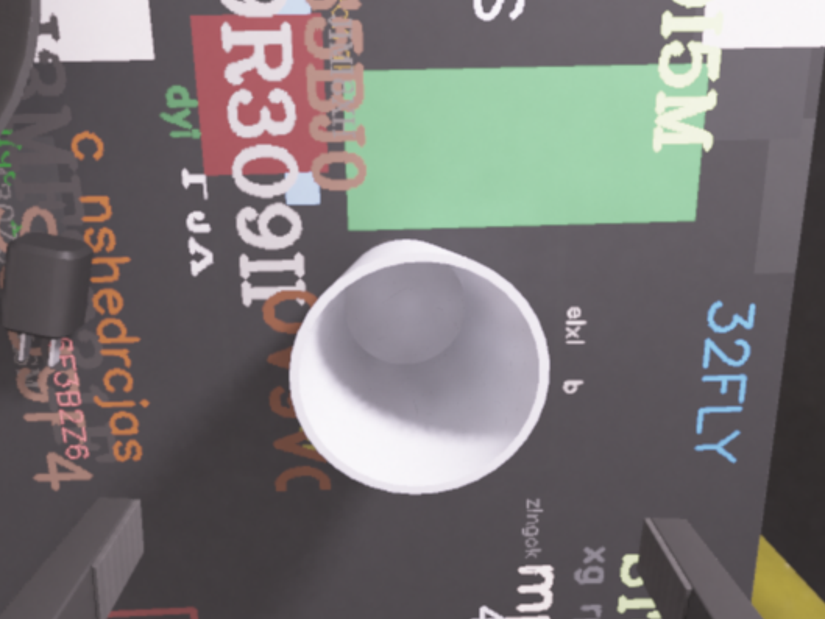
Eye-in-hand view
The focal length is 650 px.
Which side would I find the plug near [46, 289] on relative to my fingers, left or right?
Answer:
Left
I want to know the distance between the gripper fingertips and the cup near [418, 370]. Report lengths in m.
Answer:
Approx. 0.173m
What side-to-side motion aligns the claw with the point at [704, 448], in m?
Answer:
0.155m right
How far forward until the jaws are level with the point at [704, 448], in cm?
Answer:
Approx. 18.5cm
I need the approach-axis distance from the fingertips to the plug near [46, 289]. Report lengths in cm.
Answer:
Approx. 14.5cm
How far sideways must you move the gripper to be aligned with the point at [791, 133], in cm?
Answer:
17.6cm right
